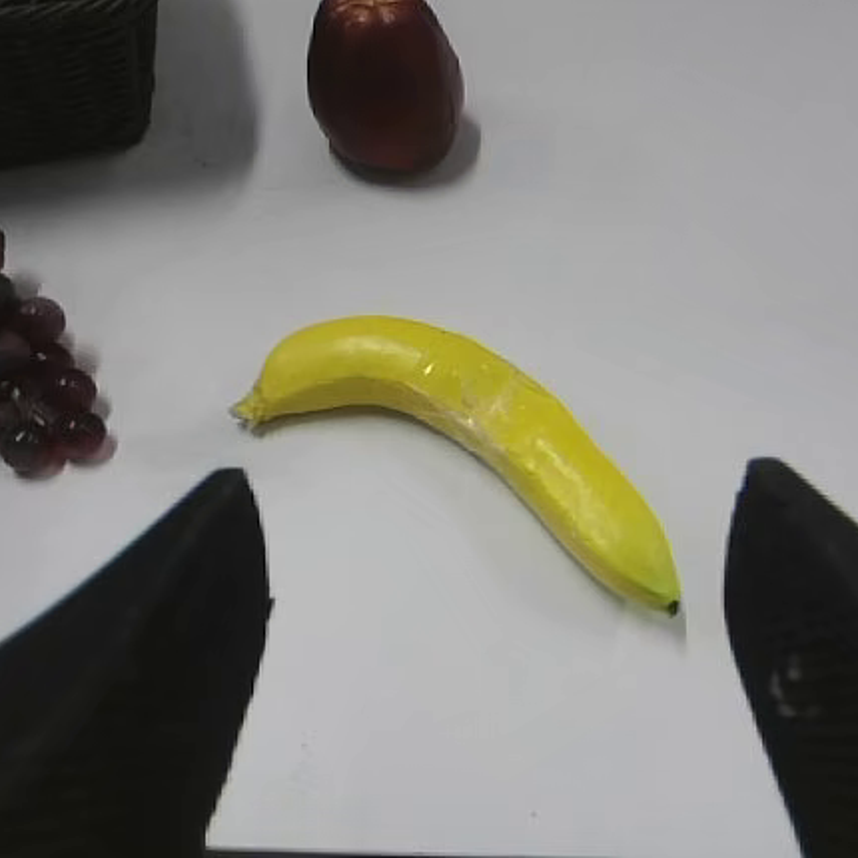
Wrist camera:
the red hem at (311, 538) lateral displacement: No red hem visible.
